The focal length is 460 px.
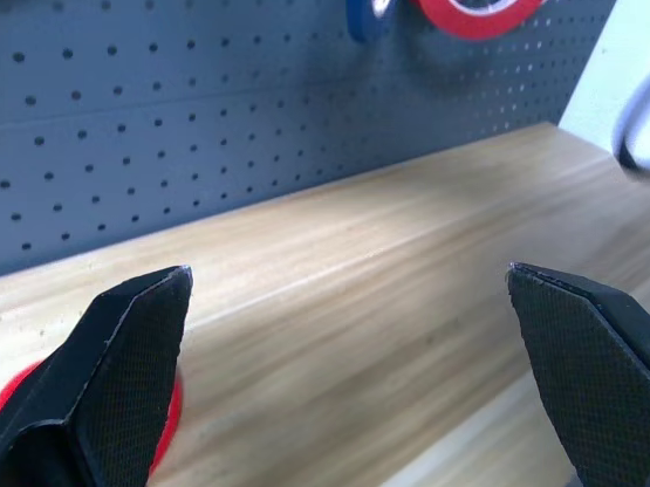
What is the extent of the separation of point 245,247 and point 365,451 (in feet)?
0.562

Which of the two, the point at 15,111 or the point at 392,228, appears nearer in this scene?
the point at 15,111

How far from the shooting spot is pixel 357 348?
289mm

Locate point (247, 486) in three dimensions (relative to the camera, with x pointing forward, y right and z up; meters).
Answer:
(0.216, -0.037, -0.115)

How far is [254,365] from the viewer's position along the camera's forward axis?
0.880ft

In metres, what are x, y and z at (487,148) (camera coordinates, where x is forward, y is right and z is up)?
(0.552, 0.191, 0.113)

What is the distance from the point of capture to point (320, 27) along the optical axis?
35.0 cm

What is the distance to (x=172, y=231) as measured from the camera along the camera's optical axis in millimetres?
352

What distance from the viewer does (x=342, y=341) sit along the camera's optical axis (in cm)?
29.1

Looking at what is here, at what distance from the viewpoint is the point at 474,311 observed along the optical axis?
328 millimetres

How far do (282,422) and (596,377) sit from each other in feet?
0.641

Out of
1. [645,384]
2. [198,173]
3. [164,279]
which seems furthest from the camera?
[198,173]

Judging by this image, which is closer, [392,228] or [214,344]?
[214,344]

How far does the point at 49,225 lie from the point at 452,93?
40.3cm

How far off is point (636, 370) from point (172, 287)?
0.260 feet

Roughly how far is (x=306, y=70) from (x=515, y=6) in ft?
0.586

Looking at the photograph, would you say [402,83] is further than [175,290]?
Yes

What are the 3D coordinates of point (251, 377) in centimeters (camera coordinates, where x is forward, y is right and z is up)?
(26.2, -4.2, -7.7)

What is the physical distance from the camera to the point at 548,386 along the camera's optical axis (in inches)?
3.53

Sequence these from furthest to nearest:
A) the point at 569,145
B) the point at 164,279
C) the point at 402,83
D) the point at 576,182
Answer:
1. the point at 569,145
2. the point at 576,182
3. the point at 402,83
4. the point at 164,279

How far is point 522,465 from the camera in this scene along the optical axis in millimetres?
244

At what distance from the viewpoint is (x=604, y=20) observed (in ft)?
1.938
